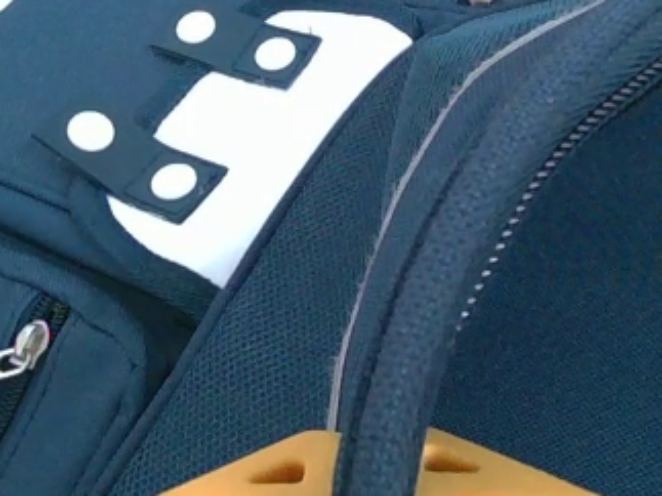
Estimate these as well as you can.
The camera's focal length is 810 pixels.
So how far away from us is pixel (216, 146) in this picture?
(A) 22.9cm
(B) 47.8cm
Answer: A
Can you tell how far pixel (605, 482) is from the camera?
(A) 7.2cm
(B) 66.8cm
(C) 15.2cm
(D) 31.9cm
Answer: C
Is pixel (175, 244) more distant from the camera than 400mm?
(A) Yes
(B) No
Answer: B
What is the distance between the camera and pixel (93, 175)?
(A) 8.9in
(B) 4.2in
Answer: A
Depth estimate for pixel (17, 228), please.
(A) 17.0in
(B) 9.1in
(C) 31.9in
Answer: B
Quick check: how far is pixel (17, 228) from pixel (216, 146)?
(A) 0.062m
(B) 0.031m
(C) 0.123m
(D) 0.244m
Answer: A
